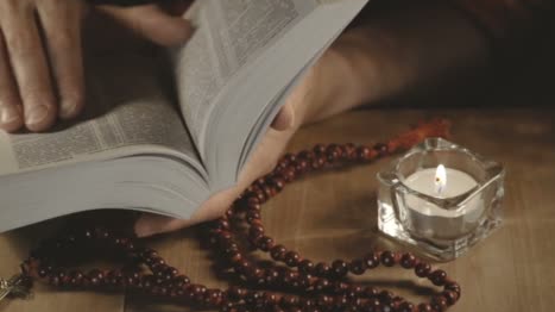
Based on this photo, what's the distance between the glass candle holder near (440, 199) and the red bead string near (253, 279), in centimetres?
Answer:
9.5 centimetres
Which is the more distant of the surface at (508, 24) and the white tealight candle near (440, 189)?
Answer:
the surface at (508, 24)
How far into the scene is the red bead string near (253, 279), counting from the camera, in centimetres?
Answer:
55.5 centimetres
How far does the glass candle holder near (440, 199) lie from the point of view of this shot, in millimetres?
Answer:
541 millimetres
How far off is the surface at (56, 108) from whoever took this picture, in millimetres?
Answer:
561 millimetres
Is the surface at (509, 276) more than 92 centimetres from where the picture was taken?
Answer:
no
